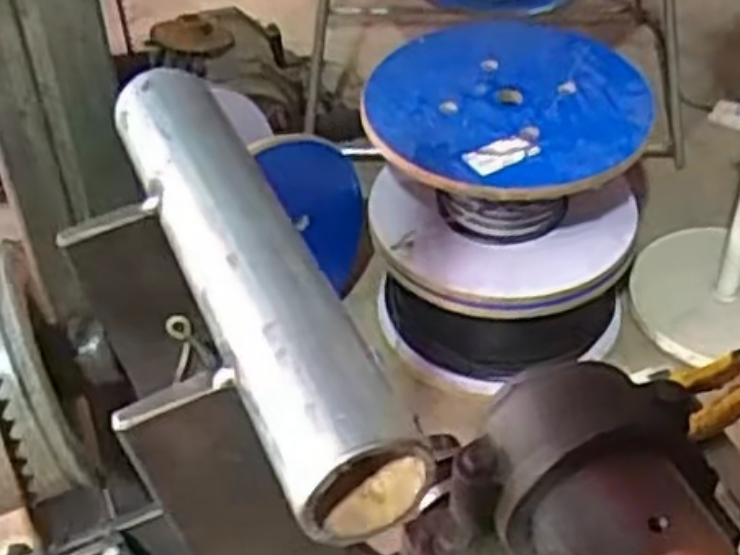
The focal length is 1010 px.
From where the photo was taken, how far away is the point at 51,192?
0.386 metres

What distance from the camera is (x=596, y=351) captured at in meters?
1.613

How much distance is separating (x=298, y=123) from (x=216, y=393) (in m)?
1.573

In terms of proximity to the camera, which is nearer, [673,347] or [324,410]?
[324,410]

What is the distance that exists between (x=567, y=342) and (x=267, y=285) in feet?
4.591

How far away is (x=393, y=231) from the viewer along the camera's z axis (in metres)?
1.483

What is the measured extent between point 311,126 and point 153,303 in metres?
1.519

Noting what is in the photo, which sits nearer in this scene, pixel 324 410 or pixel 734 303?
pixel 324 410

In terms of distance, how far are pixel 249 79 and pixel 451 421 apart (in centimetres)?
77.9

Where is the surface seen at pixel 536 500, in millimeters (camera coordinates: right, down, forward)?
(89, 119, 536)

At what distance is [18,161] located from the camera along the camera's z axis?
37.9cm

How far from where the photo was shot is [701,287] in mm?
1624

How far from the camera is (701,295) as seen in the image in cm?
161.5

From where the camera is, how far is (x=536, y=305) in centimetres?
145.1

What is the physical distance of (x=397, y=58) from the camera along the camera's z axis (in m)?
1.503

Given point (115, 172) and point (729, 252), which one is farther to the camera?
point (729, 252)

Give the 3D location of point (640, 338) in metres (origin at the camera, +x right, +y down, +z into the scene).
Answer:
(0.435, 0.097, 1.598)

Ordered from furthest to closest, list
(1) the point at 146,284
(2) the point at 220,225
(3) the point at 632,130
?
(3) the point at 632,130
(1) the point at 146,284
(2) the point at 220,225

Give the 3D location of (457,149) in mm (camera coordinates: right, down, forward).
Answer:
(119, -173, 1369)

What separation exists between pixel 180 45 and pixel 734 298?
1080 millimetres

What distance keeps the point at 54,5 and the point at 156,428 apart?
0.170 m

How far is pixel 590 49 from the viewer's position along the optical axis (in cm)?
160.0

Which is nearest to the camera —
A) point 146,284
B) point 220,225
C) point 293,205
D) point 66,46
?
point 220,225
